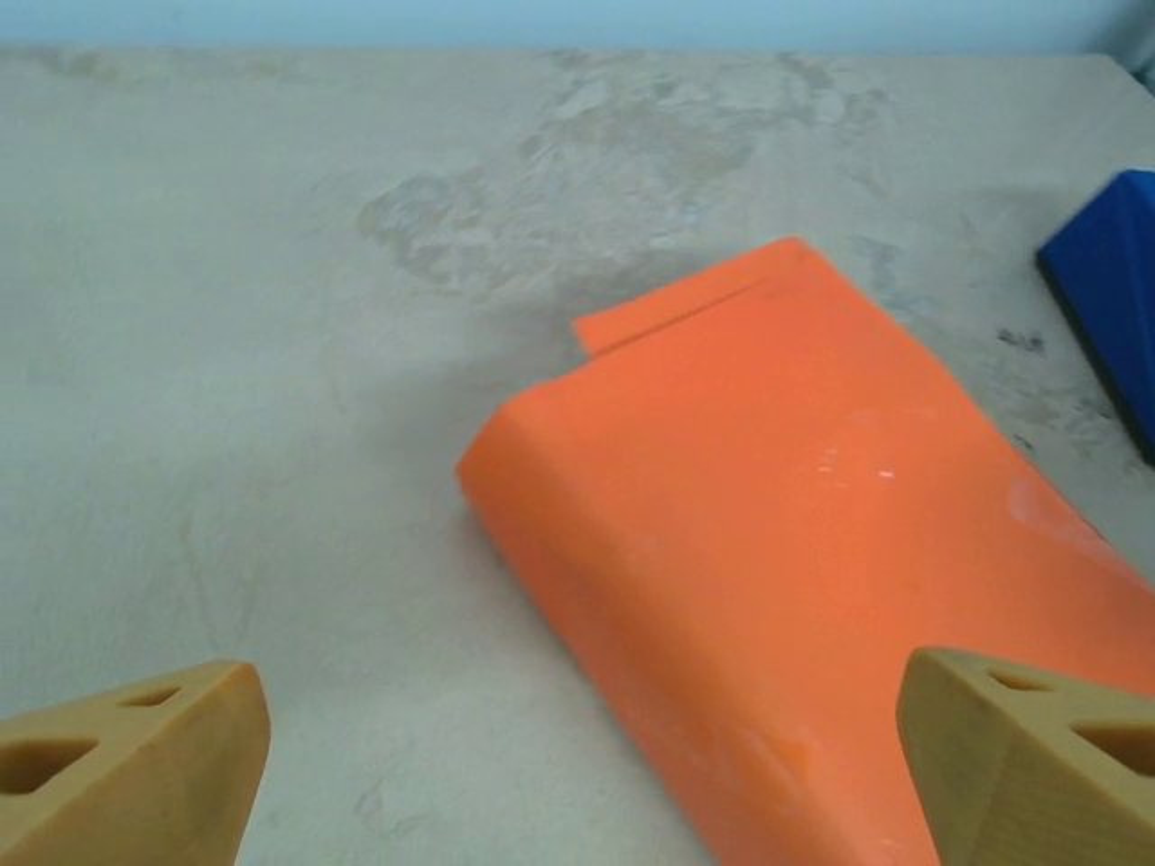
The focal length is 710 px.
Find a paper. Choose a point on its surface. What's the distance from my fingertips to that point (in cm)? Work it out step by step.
Where the fingertips would meet: pixel (576, 684), depth ≈ 9.4 cm
Paper: pixel (686, 302), depth ≈ 25.8 cm
Ahead = object depth - fingertip depth = 25.8 - 9.4 = 16.4 cm
Right of the fingertips ≈ 4.2 cm
Down from the fingertips ≈ -8.0 cm
Distance = √(ahead² + right² + down²) = √(16.4² + 4.2² + (-8.0)²) = 18.7 cm
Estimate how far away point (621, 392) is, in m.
0.226
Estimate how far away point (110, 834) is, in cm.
6.6
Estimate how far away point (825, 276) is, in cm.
27.3
